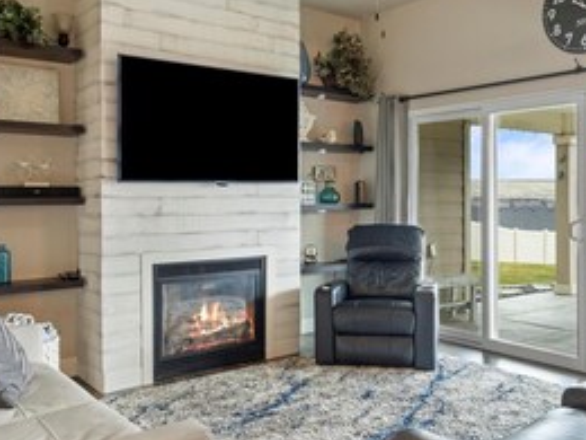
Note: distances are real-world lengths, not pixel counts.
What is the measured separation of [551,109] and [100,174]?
3.33m

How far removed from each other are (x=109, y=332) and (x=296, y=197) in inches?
70.6

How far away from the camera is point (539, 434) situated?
7.04 ft

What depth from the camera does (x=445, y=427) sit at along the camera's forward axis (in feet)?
11.3

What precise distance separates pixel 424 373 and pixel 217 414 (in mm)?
1539

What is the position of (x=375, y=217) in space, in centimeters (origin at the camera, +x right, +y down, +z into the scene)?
(79, -2, 589)

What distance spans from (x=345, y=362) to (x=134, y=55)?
263cm

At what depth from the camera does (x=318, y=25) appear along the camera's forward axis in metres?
5.93

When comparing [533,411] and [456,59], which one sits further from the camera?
[456,59]

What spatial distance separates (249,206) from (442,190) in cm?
187

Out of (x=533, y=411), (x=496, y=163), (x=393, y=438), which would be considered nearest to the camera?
(x=393, y=438)

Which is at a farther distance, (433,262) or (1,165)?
(433,262)

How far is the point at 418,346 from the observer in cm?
454

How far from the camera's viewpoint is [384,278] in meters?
4.97

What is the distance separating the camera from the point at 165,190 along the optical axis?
4.51 meters

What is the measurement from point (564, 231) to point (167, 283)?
2.99m

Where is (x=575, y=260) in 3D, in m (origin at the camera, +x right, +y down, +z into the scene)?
(2.13, 0.30, 4.60)

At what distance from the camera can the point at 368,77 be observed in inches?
234

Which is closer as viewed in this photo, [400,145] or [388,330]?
[388,330]

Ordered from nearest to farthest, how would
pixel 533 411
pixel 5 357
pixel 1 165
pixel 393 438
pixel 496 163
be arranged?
1. pixel 393 438
2. pixel 5 357
3. pixel 533 411
4. pixel 1 165
5. pixel 496 163

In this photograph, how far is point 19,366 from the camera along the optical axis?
2.63m

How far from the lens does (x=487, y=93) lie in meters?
5.00

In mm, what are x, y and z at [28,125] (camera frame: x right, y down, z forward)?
(-1706, -620, 4223)
